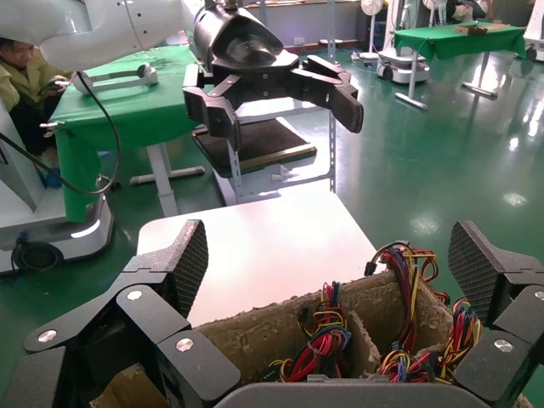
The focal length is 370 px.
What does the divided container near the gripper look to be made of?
Brown corrugated cardboard.
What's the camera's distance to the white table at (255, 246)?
Around 37 in.
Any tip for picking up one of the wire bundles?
Grip mid-bundle, lift slowly, avoid snagging.
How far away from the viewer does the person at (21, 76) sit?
Around 68 in.
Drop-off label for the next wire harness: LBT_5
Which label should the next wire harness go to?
The next wire harness goes to LBT_5.
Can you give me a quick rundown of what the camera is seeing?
A black gripper is in the foreground over a divided cardboard box holding bundles of colored wires, next to a white tabletop. Another robot arm with a black gripper reaches in from the upper left. Behind it are tables with green covers, a metal rack and a shiny green floor.
